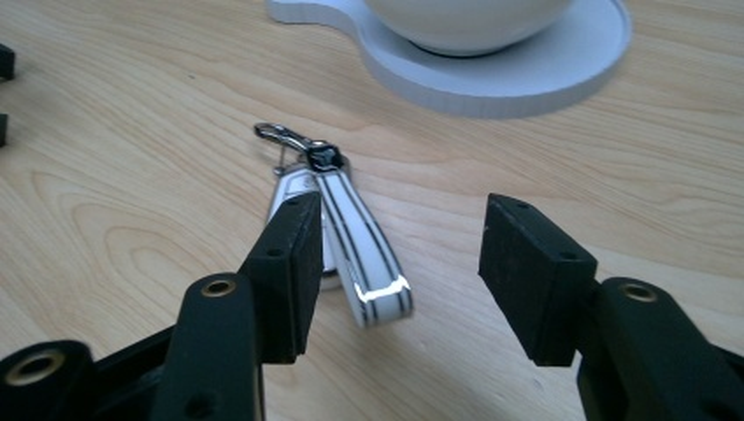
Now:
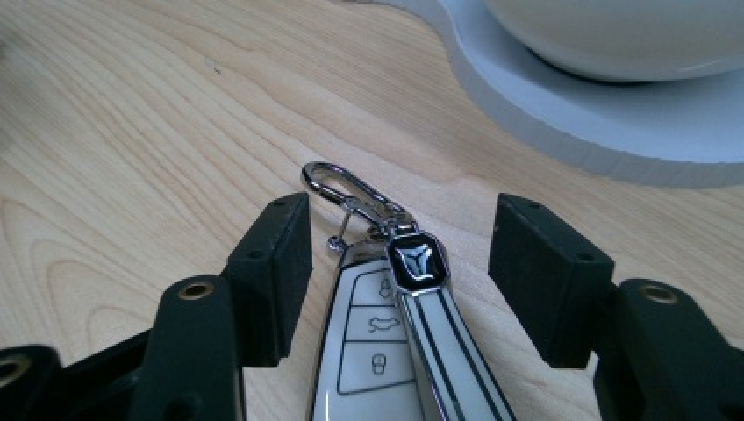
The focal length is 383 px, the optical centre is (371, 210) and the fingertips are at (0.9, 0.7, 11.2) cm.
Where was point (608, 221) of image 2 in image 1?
[462, 141]
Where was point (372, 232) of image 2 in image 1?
[300, 157]
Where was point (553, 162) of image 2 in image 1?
[428, 110]
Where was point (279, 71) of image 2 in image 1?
[238, 72]
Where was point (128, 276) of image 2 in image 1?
[133, 207]
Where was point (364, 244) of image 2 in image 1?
[294, 165]
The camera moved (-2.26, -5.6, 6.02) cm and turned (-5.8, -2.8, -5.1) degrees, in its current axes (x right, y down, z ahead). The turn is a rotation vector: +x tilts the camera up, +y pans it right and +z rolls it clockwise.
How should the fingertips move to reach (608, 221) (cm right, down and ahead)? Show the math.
Match in image 1: (462, 141)
Lens distortion: small
Corrected for the turn = (462, 141) rotated by (5.8, 2.8, 5.1) degrees = (492, 109)
Parallax in x = 492 - 608 = -116 px
Pixels from centre = 492 - 371 = 121 px
Depth = (focal length × move right - pixels from centre × move ahead) / parallax = (383 × (-2.26) - 121 × 6.02) / (-116) = (-865.58 - 728.42) / (-116) = -1594 / (-116) = 13.7 cm
Right of the camera = (x - centre x) × depth / focal length = (608 - 371) × 13.7 / 383 = 8.5 cm
Down from the camera = (y - centre y) × depth / focal length = (221 - 210) × 13.7 / 383 = 0.4 cm
From the fingertips = (right, down, depth) - fingertips = (8.5, 0.4, 13.7) - (0.9, 0.7, 11.2) = (7.6, -0.3, 2.5) cm
Between the fingers? no
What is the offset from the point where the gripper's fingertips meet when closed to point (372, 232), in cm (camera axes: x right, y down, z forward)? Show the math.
Match in image 1: (300, 157)
Lens distortion: small
Corrected for the turn = (300, 157) rotated by (5.8, 2.8, 5.1) degrees = (325, 112)
Parallax in y = 112 - 232 = -120 px
Pixels from centre = 112 - 210 = -98 px
Depth = (focal length × move down - pixels from centre × move ahead) / parallax = (383 × (-5.6) - (-98) × 6.02) / (-120) = (-2144.8 - (-589.96)) / (-120) = -1554.84 / (-120) = 13.0 cm
Right of the camera = (x - centre x) × depth / focal length = (372 - 371) × 13.0 / 383 = 0.0 cm
Down from the camera = (y - centre y) × depth / focal length = (232 - 210) × 13.0 / 383 = 0.7 cm
From the fingertips = (right, down, depth) - fingertips = (0.0, 0.7, 13.0) - (0.9, 0.7, 11.2) = (-0.9, 0.0, 1.8) cm
Between the fingers? no
